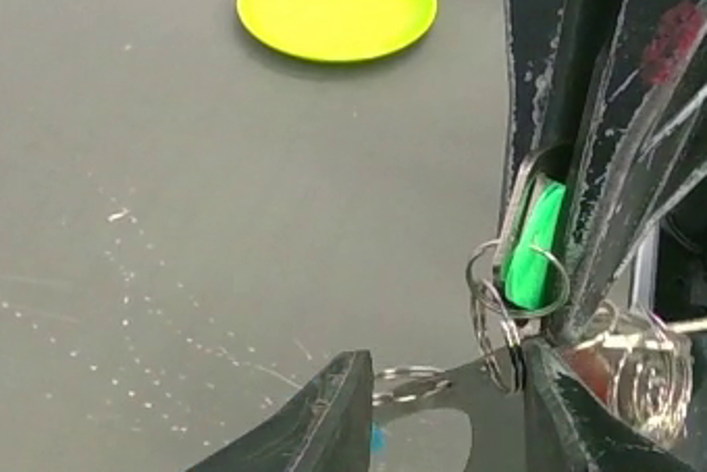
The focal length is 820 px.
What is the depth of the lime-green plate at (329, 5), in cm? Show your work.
Real size ≈ 15.2 cm
Opposite edges: (238, 5), (435, 5)
Size in the image = 435 − 238 = 197 px
Depth = focal length × real size ÷ size in the image = 820 × 15.2 ÷ 197 = 63.3 cm
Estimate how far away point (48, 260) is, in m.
0.469
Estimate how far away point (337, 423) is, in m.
0.107
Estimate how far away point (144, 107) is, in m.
0.560
